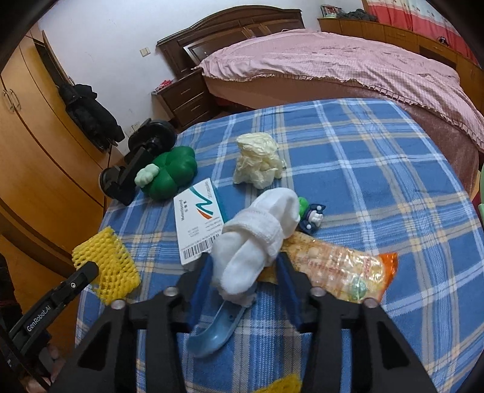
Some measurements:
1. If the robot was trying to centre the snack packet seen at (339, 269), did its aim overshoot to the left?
yes
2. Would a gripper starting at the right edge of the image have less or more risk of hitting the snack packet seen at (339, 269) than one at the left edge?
more
